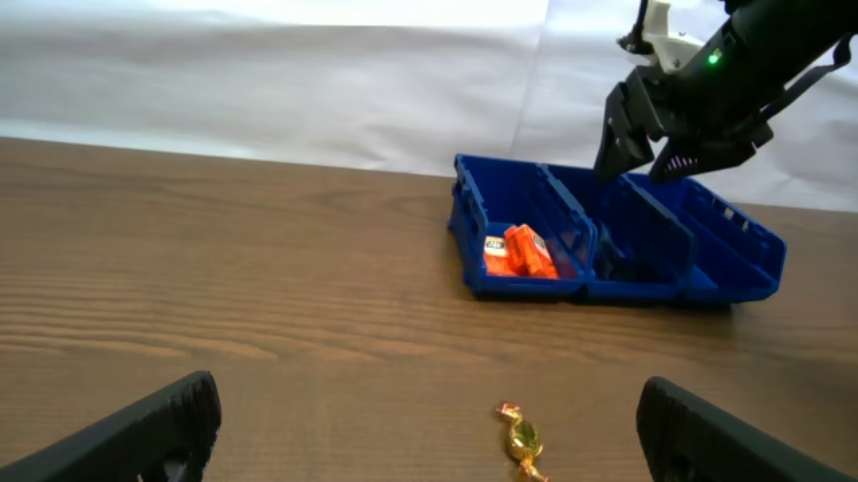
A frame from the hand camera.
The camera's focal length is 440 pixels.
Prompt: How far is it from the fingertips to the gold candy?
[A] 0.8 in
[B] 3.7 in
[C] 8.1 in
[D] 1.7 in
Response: C

